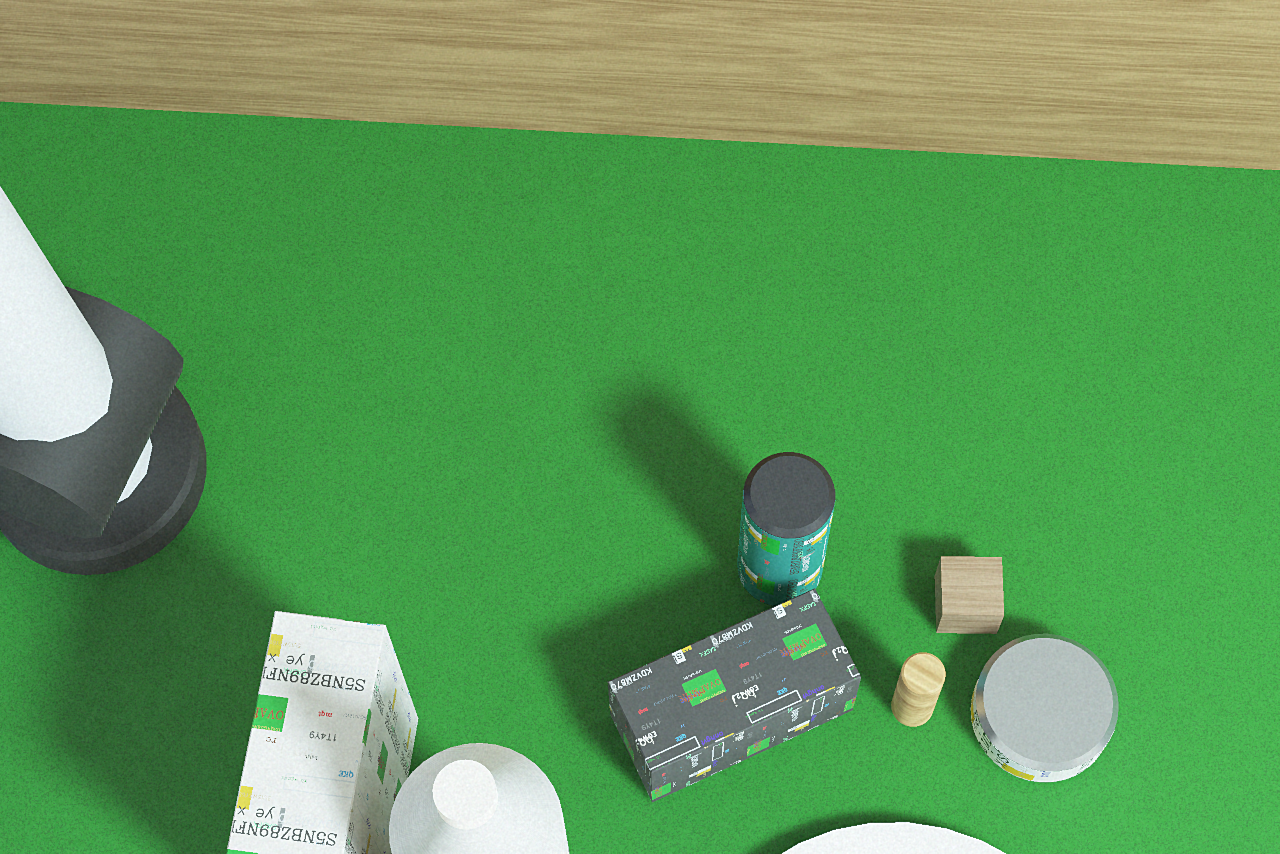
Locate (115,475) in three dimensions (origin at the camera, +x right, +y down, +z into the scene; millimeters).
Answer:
(-308, 28, 1439)

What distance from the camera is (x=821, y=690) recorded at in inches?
56.09

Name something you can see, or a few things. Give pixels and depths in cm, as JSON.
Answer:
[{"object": "cylinder", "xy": [918, 689], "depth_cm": 142.4}]

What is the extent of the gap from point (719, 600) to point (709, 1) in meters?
0.367

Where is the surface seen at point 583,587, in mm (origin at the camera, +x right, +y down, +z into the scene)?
(-35, 100, 1526)

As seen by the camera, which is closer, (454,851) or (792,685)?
(454,851)

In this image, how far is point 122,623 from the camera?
4.989 ft

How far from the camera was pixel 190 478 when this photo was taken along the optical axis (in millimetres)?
1521

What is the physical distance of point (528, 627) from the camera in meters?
1.517

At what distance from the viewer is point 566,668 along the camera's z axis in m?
1.507

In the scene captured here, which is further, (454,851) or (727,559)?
(727,559)

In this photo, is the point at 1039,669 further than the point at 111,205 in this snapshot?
No

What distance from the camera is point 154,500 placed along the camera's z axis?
4.967ft

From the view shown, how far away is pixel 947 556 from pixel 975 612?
0.039 m

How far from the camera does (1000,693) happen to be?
1.462m

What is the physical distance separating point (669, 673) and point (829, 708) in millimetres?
104

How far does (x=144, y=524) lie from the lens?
1.508 metres

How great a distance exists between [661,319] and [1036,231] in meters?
0.255
